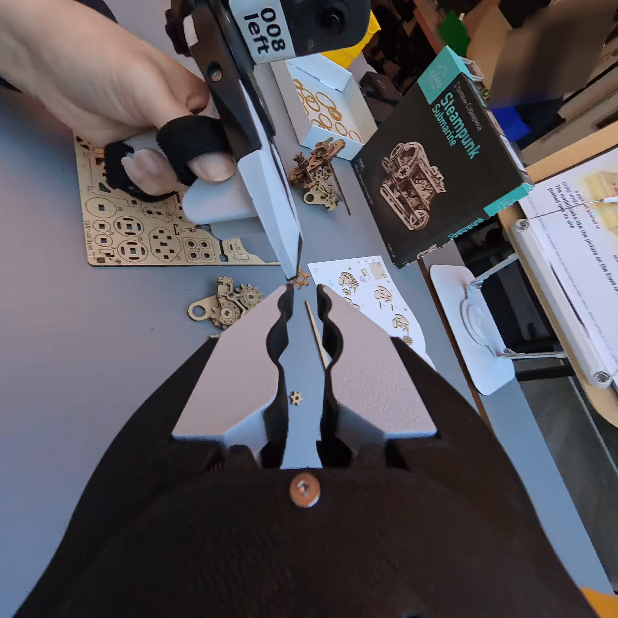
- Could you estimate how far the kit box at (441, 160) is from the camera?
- roughly 315 millimetres
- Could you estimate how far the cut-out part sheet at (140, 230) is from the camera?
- roughly 206 millimetres
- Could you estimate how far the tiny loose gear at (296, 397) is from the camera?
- roughly 230 millimetres
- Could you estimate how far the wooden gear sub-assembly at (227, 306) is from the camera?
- roughly 215 millimetres
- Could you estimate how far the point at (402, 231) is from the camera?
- roughly 372 millimetres
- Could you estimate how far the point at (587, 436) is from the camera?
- roughly 2671 millimetres
